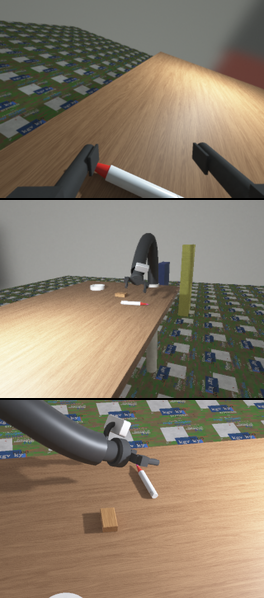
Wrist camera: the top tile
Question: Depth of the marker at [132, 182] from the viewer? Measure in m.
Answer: Roughly 0.136 m

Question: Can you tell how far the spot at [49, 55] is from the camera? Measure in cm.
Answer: Roughly 207.7 cm

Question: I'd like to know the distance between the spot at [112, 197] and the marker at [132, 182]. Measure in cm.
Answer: Roughly 2.8 cm

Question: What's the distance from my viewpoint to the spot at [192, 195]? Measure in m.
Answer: Roughly 0.157 m

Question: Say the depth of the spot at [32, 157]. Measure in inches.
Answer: Roughly 5.7 in

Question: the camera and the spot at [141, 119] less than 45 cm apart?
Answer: Yes

